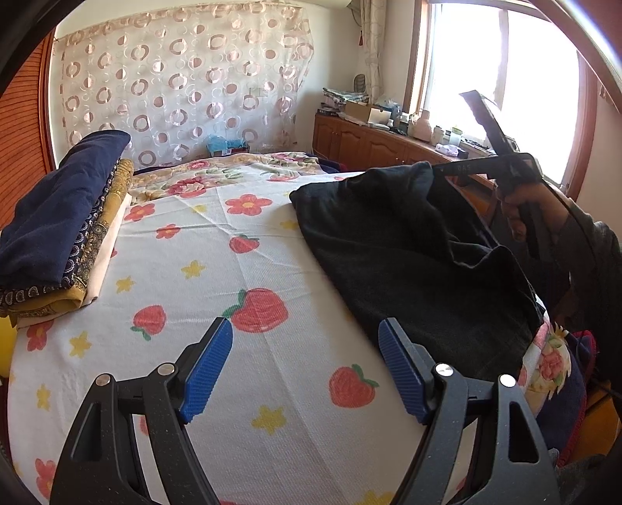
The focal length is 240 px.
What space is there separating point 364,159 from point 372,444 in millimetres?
1804

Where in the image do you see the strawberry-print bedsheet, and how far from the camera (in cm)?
(248,373), 15.1 cm

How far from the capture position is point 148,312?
17.5 centimetres

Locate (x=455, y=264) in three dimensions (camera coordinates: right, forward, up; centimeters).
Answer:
(16.7, 23.2, -0.3)

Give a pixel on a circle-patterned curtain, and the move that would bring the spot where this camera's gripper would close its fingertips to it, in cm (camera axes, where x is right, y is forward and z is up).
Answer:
[179,89], offset (-98.3, 119.1, 137.2)

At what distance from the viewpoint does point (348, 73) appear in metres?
1.82

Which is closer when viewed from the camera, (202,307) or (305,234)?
(202,307)

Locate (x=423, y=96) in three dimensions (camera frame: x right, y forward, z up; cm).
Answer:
(96.5, 143.7, 134.3)

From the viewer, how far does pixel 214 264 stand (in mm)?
231

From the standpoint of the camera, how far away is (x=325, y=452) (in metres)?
0.11

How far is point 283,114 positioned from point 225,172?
1140 mm

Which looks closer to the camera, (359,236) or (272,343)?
(272,343)

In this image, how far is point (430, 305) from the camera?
20.7 cm

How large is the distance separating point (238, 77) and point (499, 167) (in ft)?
6.70

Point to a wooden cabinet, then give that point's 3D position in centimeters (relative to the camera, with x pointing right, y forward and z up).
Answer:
(373,143), at (48.0, 151.7, 83.8)

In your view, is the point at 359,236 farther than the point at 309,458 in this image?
Yes

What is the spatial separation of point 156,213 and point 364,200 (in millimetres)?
304

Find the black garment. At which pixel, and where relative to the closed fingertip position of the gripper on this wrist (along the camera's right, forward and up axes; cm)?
(408,248), offset (12.0, 13.0, 4.9)

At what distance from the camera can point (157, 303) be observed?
0.18 meters

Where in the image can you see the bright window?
(501, 78)

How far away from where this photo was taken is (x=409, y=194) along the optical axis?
10.79 inches

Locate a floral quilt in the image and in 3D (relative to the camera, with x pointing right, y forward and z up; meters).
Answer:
[218,175], at (-0.434, 1.086, 0.429)

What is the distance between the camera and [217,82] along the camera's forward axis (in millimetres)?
1427
